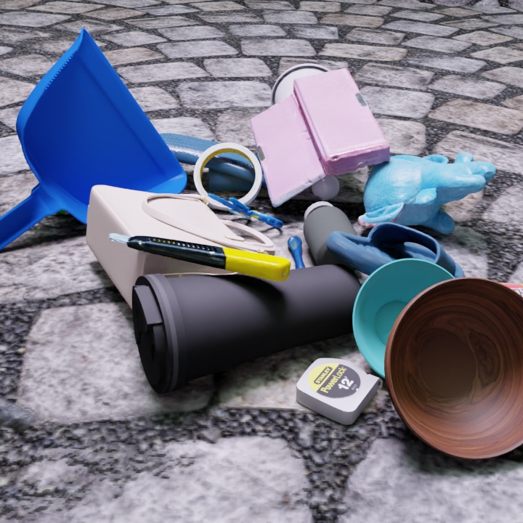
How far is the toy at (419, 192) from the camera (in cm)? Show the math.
Endpoints: (371, 168), (493, 178)
Physical size ≈ 16.1 cm
Size in the image = √((493 − 371)² + (178 − 168)²) = 122 px
Focal length ≈ 670 px
Depth = focal length × physical size / size in the image = 670 × 16.1 / 122 = 88.4 cm
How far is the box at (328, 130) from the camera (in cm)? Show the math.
Endpoints: (257, 154), (369, 107)
Physical size ≈ 17.2 cm
Size in the image = √((369 − 257)² + (154 − 107)²) = 121 px
Depth = focal length × physical size / size in the image = 670 × 17.2 / 121 = 95.2 cm
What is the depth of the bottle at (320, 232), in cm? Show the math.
Endpoints: (326, 201), (326, 264)
Physical size ≈ 7.7 cm
Size in the image = 264 − 201 = 63 px
Depth = focal length × physical size / size in the image = 670 × 7.7 / 63 = 81.9 cm
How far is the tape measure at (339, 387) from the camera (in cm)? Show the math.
Endpoints: (304, 371), (366, 406)
Physical size ≈ 6.4 cm
Size in the image = √((366 − 304)² + (406 − 371)²) = 71 px
Depth = focal length × physical size / size in the image = 670 × 6.4 / 71 = 60.4 cm
